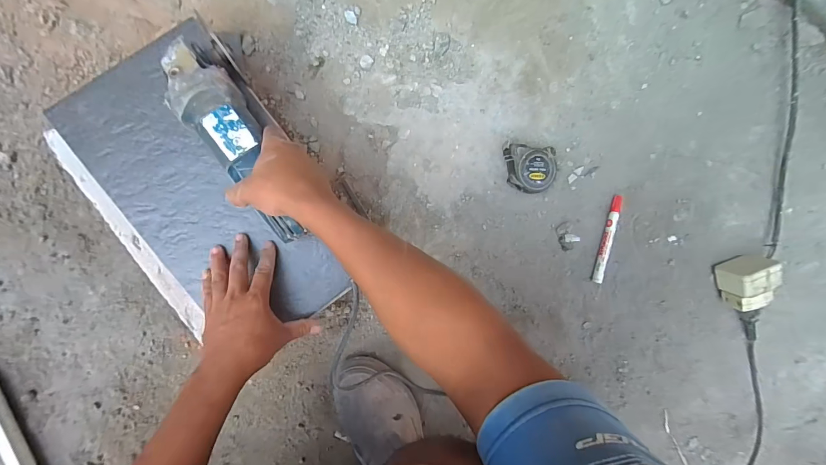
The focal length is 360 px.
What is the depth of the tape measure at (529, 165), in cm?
55.5
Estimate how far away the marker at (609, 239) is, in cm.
59.2
